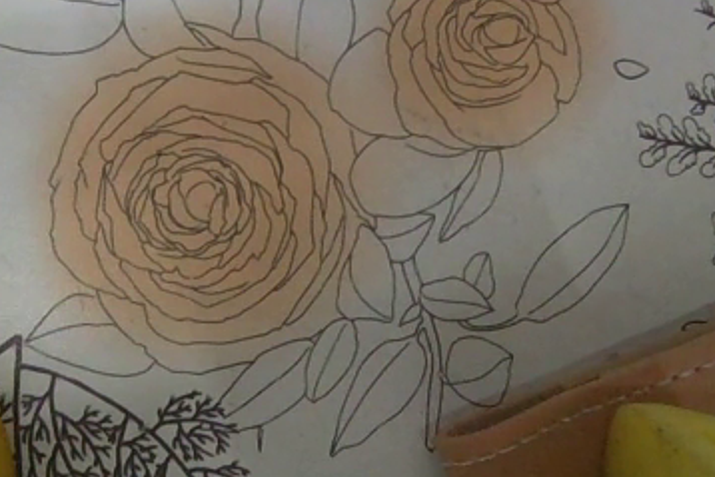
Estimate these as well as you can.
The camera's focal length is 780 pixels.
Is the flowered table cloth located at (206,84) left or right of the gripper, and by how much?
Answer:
The left/right gap between the gripper fingers and the flowered table cloth measures 1.3 cm to the left.
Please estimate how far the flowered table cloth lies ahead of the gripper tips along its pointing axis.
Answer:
Moving straight along its axis, the tool tip reaches the level of the flowered table cloth after 2.5 cm.
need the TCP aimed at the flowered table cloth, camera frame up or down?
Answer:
In image space, the end effector points at the flowered table cloth after moving up.
